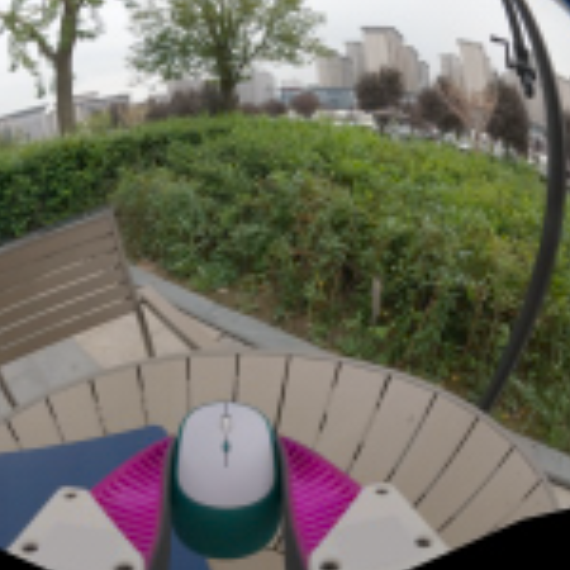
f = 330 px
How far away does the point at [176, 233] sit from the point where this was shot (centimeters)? 217.3 cm
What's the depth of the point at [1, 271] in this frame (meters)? 0.604 m
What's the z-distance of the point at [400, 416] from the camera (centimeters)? 35.7 cm
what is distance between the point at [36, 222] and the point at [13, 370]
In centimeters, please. 166.9 cm
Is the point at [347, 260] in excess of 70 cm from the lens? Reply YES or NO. YES
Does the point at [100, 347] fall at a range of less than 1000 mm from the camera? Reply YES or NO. NO
